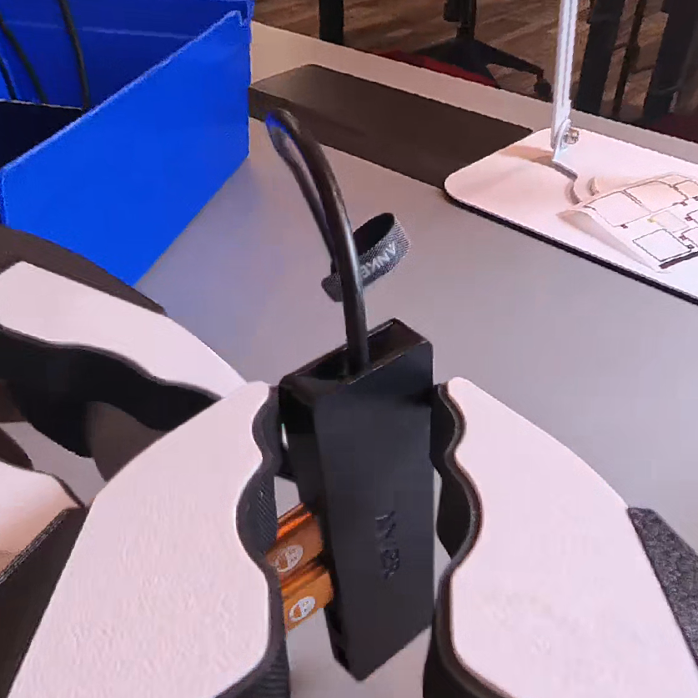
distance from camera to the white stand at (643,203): 44.2cm.
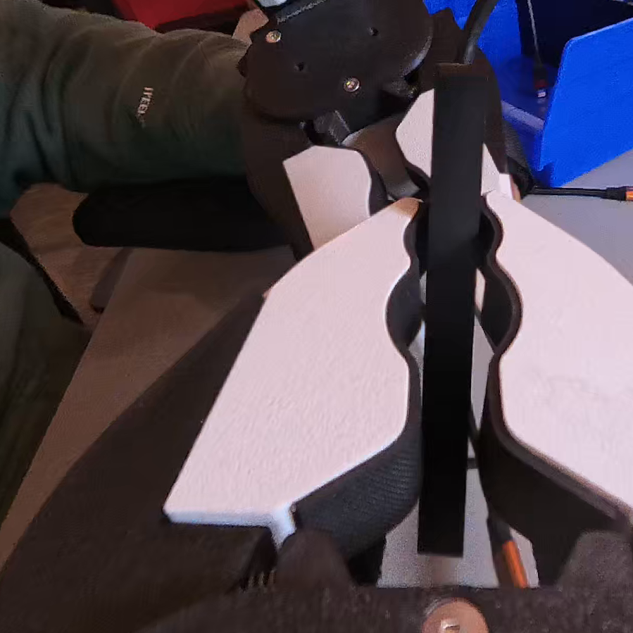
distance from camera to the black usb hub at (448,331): 11.8cm.
